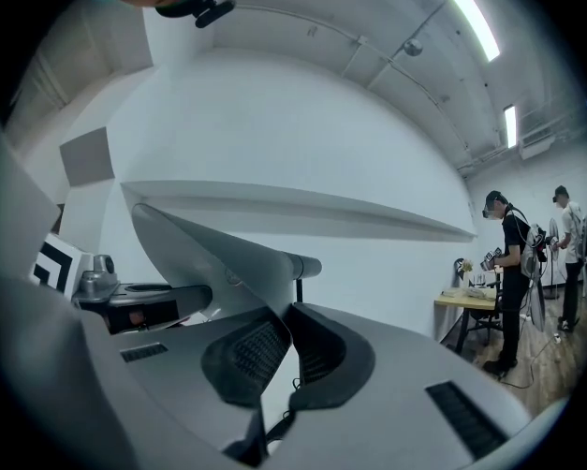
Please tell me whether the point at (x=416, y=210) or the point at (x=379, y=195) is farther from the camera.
the point at (x=416, y=210)

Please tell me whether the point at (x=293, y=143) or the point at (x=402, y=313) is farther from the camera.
the point at (x=402, y=313)

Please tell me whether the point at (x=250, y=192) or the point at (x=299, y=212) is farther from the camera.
the point at (x=299, y=212)

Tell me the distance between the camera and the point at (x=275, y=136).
~536 millimetres

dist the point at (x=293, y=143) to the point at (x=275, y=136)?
~84 millimetres

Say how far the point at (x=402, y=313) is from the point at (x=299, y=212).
~999 millimetres

